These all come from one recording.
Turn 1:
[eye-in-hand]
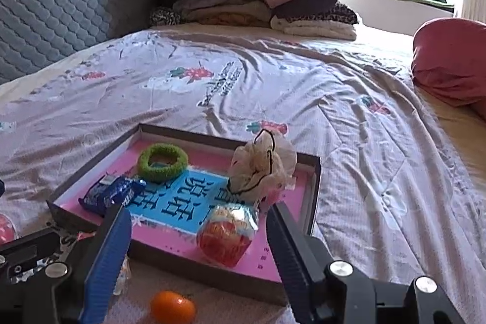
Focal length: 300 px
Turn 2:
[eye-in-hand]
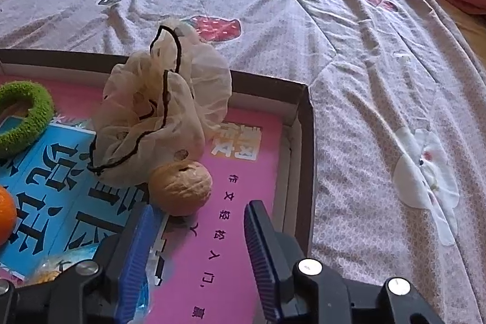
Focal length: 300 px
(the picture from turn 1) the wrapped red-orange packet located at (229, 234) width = 5.0 cm.
